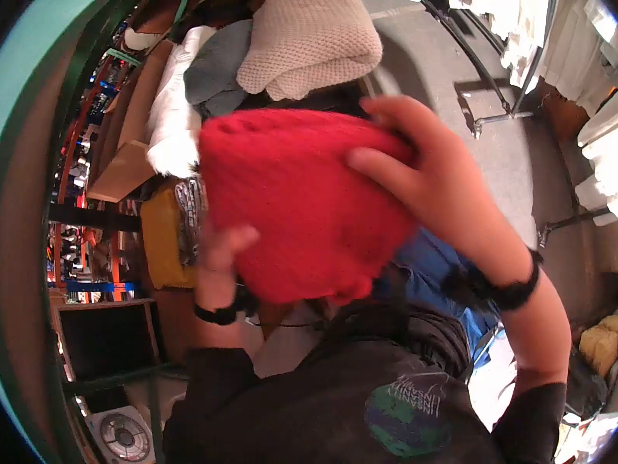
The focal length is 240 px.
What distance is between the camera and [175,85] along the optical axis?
20.77 inches

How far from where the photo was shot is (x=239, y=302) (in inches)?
13.28

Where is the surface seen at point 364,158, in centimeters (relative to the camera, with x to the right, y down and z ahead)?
(3.9, -5.2, 15.9)

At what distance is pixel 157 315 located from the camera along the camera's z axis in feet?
3.843

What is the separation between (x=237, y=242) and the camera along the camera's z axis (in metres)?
0.233

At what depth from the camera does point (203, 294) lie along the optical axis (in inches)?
12.00

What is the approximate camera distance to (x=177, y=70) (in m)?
0.539

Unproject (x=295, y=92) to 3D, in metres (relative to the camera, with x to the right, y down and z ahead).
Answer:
(-0.032, -0.301, 0.451)

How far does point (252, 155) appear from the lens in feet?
0.510

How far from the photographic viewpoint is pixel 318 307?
69.1 cm

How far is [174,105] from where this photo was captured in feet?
1.766
